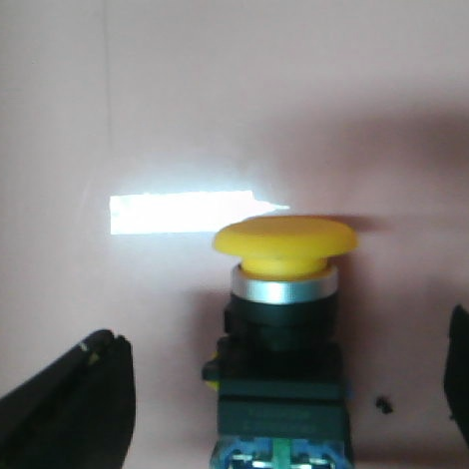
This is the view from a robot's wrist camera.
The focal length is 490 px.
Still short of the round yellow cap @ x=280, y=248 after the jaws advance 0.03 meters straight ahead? No
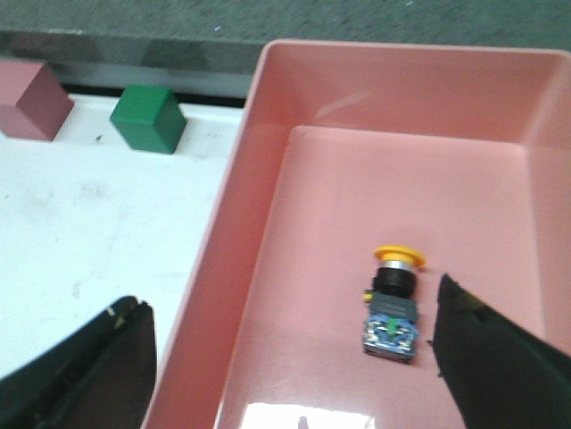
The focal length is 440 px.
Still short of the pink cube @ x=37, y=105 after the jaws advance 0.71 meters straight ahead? No
